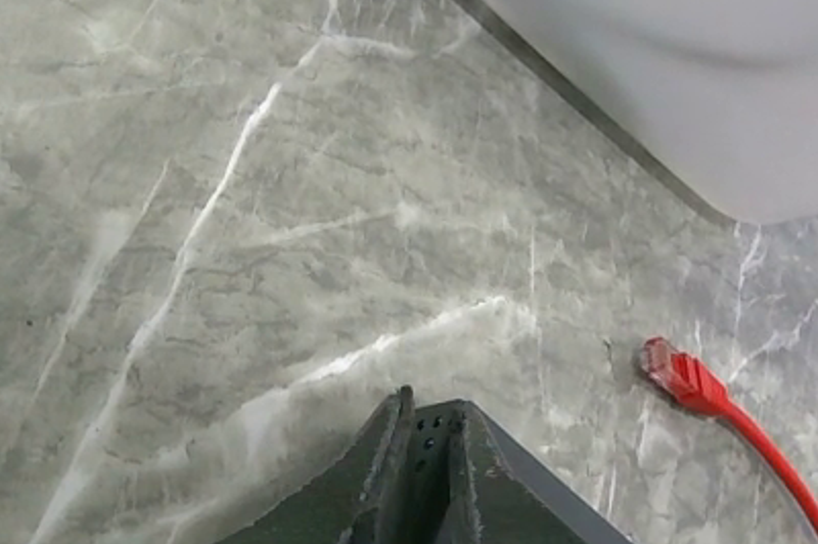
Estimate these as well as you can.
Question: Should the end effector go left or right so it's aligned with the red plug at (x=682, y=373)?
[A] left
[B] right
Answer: B

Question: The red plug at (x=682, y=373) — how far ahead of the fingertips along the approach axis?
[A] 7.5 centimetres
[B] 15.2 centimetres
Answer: A

